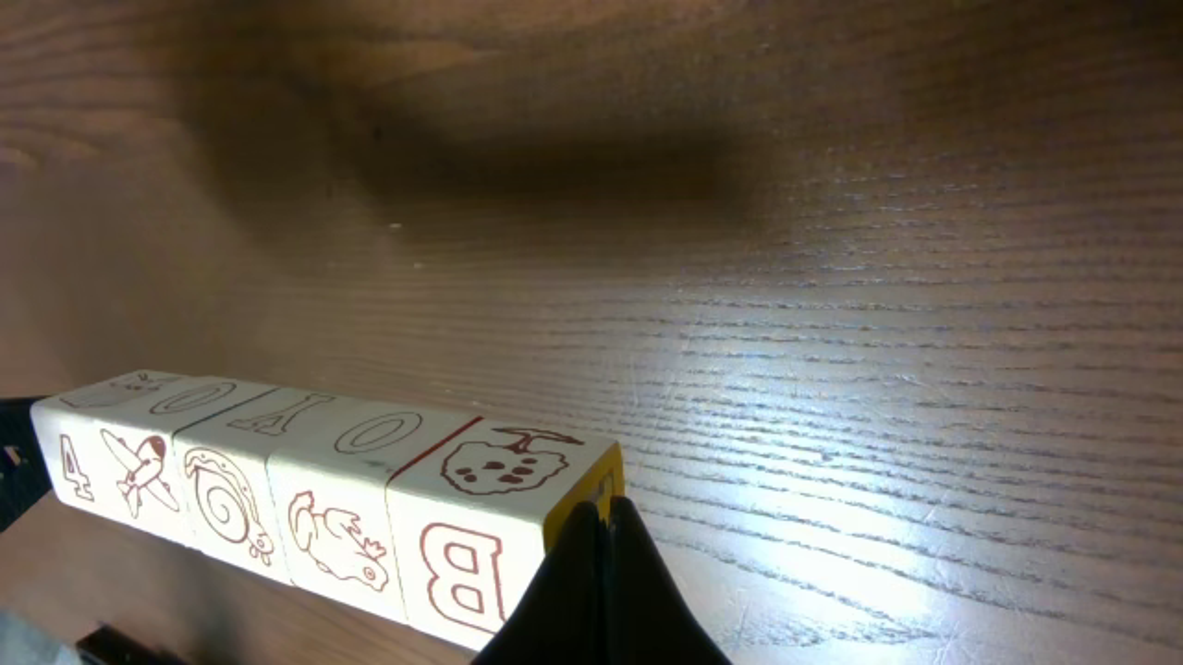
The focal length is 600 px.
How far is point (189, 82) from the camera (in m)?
0.264
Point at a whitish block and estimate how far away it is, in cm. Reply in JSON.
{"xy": [483, 499], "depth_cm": 9.8}
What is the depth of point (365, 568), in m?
0.112
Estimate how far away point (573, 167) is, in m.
0.186
